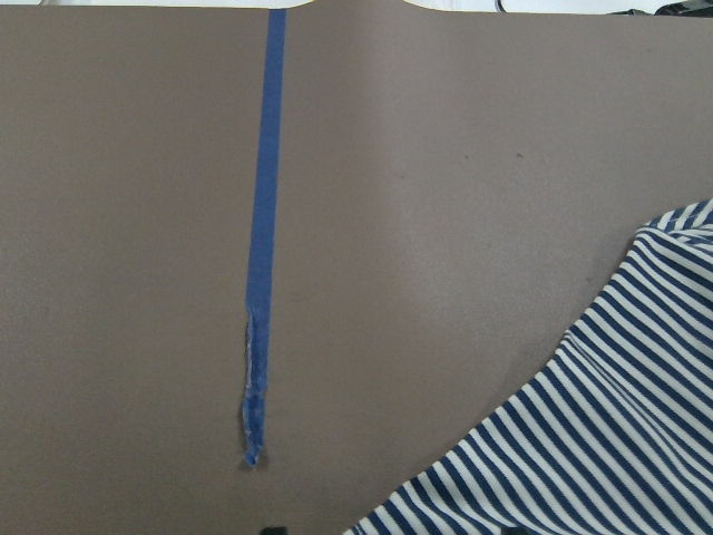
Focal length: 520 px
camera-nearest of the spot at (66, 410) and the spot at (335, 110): the spot at (66, 410)
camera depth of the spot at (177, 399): 18.5 cm
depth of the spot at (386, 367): 19.4 cm
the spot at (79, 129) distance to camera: 25.0 cm
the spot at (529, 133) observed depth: 26.1 cm
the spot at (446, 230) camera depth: 22.8 cm
